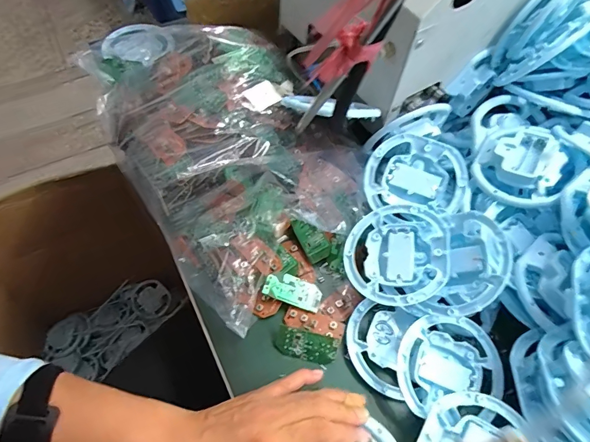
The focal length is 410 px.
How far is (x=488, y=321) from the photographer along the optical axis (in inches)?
17.10

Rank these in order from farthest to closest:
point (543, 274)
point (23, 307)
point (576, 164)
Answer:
point (23, 307) > point (576, 164) > point (543, 274)

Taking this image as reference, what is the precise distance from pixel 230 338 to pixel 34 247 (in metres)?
0.63

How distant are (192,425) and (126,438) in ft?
0.16

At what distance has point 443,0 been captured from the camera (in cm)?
36.2

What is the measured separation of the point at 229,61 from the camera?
0.49 metres

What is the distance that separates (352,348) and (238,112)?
27.4 centimetres

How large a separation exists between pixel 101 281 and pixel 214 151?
2.456 feet

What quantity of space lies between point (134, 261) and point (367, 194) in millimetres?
724

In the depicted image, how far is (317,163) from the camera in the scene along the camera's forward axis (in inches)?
18.39

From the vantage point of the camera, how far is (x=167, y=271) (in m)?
1.08

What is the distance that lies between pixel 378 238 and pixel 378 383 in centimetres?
14.4

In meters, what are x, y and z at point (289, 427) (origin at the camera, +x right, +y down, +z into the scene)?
(-0.004, 0.152, 0.302)

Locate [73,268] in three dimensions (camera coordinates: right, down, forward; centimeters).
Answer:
(-50.9, 10.9, 92.0)

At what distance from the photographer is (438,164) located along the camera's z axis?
0.46m

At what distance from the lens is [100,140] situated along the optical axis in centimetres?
147.9

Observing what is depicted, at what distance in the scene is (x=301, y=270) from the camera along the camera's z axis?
457 mm

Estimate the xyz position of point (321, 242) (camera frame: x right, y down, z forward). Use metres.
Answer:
(0.029, 0.024, 0.461)

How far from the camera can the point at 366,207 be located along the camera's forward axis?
45.0 centimetres

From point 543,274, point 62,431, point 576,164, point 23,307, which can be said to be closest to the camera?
point 62,431

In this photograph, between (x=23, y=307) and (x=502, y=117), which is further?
(x=23, y=307)

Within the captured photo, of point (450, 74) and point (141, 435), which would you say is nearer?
point (141, 435)
